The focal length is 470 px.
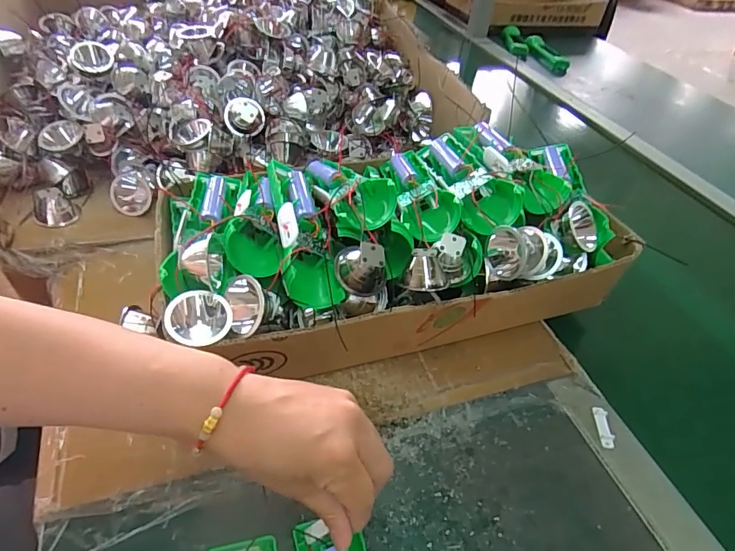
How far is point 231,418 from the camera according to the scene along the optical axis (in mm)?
248

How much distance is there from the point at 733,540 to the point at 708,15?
8.213 ft

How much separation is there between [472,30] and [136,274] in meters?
0.871

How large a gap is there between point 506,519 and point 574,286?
194 mm

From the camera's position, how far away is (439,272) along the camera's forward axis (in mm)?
382

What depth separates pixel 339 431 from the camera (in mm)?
245

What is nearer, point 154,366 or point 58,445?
point 154,366

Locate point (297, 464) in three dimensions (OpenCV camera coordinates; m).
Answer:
(-0.036, 0.098, 0.241)

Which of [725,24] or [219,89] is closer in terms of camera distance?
[219,89]

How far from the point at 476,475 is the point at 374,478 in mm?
114

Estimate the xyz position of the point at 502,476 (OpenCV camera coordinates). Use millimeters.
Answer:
(101, 150, 344)

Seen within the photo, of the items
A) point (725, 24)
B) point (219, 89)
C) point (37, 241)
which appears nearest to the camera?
point (37, 241)

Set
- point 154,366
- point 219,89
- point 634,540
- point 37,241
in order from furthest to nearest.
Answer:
point 219,89, point 37,241, point 634,540, point 154,366

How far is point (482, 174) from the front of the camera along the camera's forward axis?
0.408 metres

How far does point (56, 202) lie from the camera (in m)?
0.460

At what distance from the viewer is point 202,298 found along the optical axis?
33.6 cm

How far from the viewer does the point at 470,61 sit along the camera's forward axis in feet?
3.454

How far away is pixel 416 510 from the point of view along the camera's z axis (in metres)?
0.325

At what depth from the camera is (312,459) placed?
23.9 centimetres

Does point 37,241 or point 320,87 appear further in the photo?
point 320,87

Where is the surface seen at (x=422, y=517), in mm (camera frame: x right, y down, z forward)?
(38, 169, 322)

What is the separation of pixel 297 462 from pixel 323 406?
3.3 cm

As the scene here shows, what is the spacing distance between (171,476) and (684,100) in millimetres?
2344
